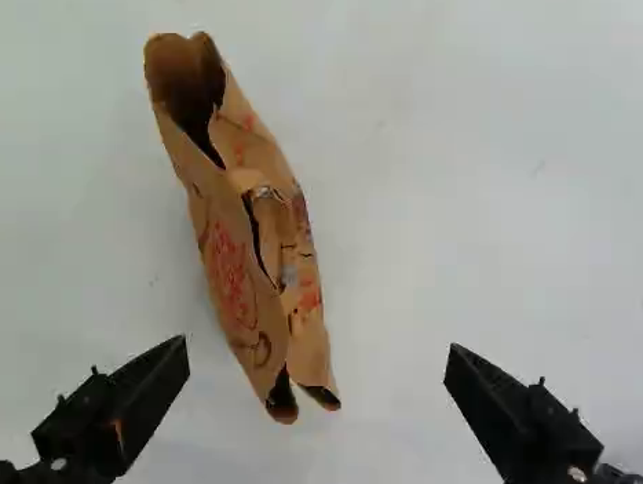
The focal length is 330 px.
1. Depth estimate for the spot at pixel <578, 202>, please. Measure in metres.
Roughly 0.768 m from the viewpoint.
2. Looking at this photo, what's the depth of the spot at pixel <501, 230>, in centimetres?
Roughly 72.1 cm.
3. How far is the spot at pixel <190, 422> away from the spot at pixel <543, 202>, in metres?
About 0.869 m.
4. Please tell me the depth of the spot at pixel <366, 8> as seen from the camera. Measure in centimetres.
About 68.9 cm.
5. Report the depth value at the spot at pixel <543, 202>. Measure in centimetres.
I'd say 74.7 cm.
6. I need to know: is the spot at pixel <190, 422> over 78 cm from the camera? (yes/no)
no
